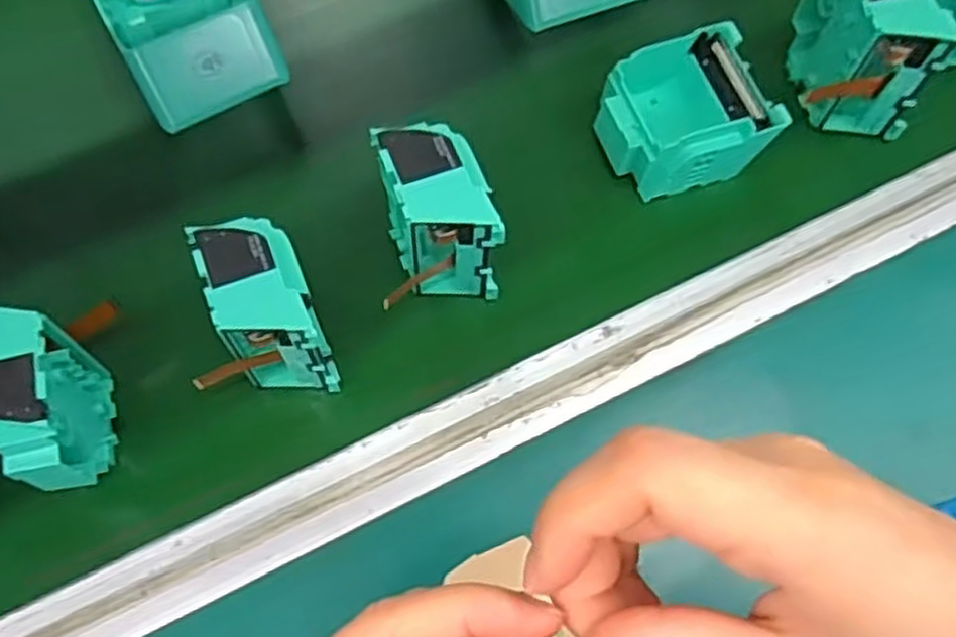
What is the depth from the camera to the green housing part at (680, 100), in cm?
42.9
